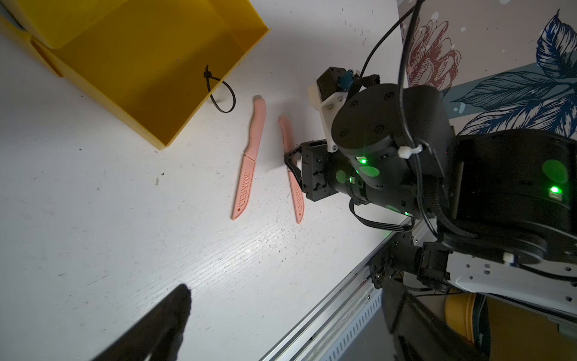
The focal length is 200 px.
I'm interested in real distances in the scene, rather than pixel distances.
The distance separating the spot at pixel <51, 257> and the spot at pixel <130, 279> is roughly 68 millimeters.
From the camera's viewpoint, the farther of the spot at pixel <132, 289> and the spot at pixel <62, 34> is the spot at pixel <132, 289>.
The camera's distance to the spot at pixel <358, 242> is greater than its distance to the spot at pixel <250, 270> by 152 millimeters.
Out of the spot at pixel <316, 23> and the spot at pixel <130, 279>, the one further from the camera is the spot at pixel <316, 23>.
Seen from the camera, the spot at pixel <51, 257> lies at a depth of 188 millimeters.
